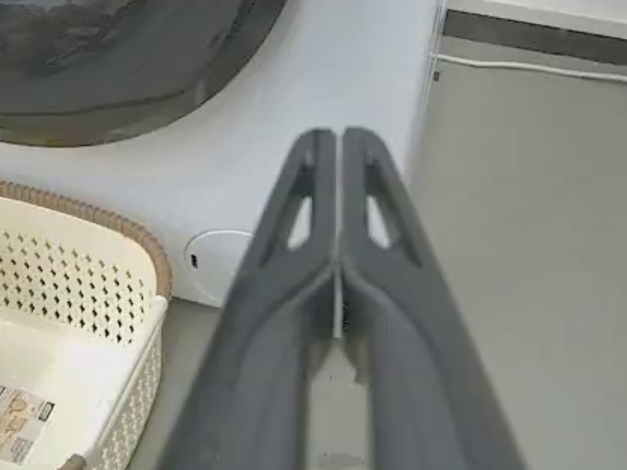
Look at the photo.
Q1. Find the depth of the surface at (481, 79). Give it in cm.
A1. 95.8 centimetres

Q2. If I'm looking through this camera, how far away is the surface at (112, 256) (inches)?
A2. 23.6 inches

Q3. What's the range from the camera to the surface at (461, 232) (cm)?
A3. 78.5 centimetres

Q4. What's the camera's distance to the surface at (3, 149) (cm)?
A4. 58.0 centimetres

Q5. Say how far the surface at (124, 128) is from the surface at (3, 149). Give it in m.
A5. 0.170 metres

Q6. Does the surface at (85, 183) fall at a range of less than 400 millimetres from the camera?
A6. nope

